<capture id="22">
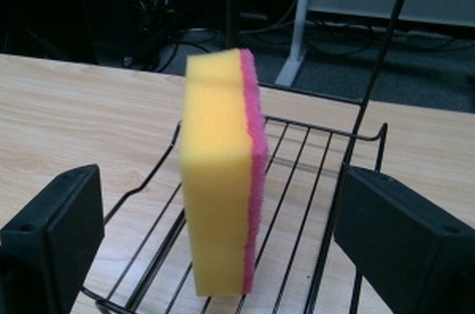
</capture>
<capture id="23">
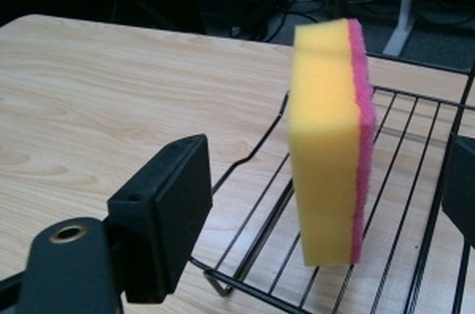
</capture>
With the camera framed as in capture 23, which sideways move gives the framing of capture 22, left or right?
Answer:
right
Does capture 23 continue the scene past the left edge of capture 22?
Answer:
yes
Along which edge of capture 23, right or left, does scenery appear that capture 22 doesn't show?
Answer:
left
